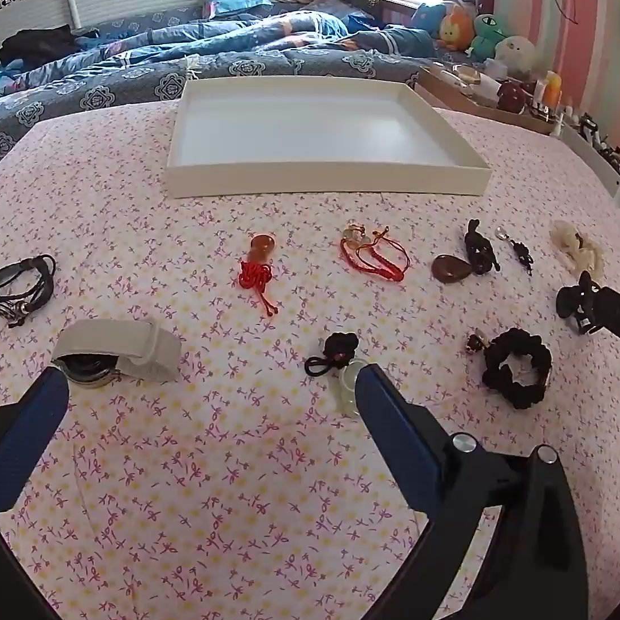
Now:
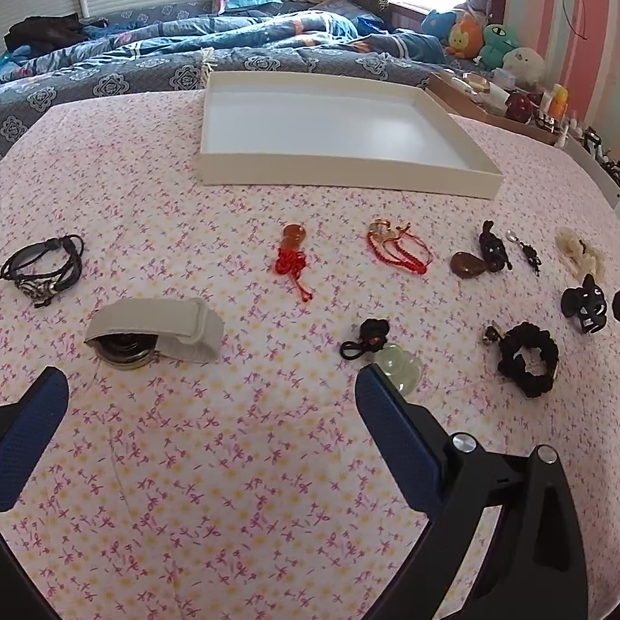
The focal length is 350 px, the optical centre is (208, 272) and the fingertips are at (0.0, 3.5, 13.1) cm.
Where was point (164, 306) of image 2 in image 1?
[121, 326]
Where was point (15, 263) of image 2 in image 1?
out of view
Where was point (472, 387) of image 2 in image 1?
[452, 401]
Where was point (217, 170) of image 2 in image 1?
[185, 184]
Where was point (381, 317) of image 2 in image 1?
[349, 331]
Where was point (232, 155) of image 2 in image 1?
[202, 167]
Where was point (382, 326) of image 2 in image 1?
[349, 341]
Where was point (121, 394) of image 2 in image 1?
[85, 412]
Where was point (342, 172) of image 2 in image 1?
[317, 176]
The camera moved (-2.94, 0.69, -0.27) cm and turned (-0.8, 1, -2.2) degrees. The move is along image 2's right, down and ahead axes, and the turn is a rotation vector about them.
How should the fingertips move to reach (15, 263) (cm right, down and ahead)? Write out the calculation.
Match in image 1: out of view, so can't triangulate
Depth: about 25.6 cm
Right of the camera: about -15.9 cm
Down from the camera: about -0.7 cm
From the fingertips = (right, down, depth) - fingertips = (-15.9, -0.7, 25.6) - (0.0, 3.5, 13.1) = (-15.9, -4.2, 12.5) cm
Between the fingers? no
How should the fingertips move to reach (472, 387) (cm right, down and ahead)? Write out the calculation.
Match in image 1: (452, 401)
Lens distortion: too large to triangulate
Depth: about 17.1 cm
Right of the camera: about 17.2 cm
Down from the camera: about 7.5 cm
From the fingertips = (right, down, depth) - fingertips = (17.2, 7.5, 17.1) - (0.0, 3.5, 13.1) = (17.2, 4.0, 4.0) cm
Between the fingers? no
